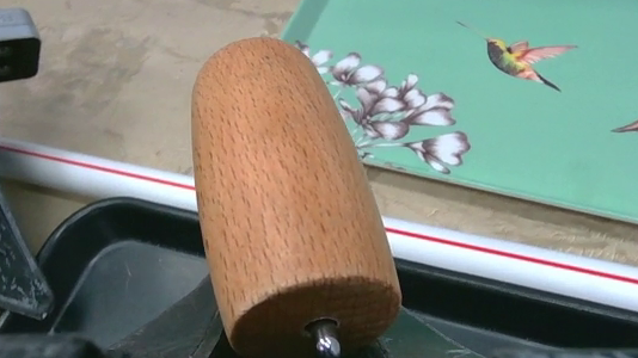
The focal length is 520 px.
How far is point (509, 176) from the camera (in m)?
0.278
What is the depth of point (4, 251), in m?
0.262
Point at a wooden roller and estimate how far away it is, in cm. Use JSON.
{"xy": [299, 257], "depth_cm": 7.4}
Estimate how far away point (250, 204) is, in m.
0.081
